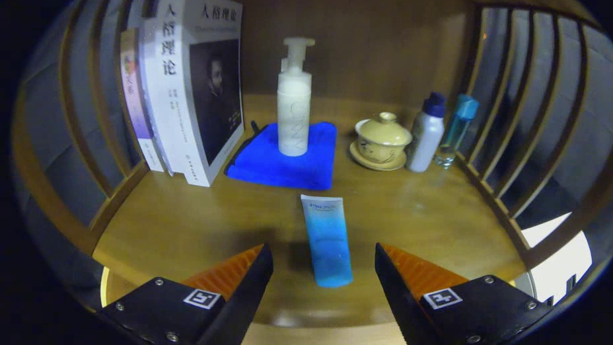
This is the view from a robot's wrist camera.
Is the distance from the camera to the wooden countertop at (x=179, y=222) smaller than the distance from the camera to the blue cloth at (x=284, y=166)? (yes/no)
Yes

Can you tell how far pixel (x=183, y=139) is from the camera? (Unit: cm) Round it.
About 22cm

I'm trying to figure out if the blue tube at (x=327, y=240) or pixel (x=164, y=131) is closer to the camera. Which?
The blue tube at (x=327, y=240)

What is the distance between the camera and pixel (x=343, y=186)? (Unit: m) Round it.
About 0.28m

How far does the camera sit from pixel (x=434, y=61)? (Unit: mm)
About 280mm

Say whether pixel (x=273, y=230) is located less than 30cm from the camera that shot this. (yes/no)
Yes

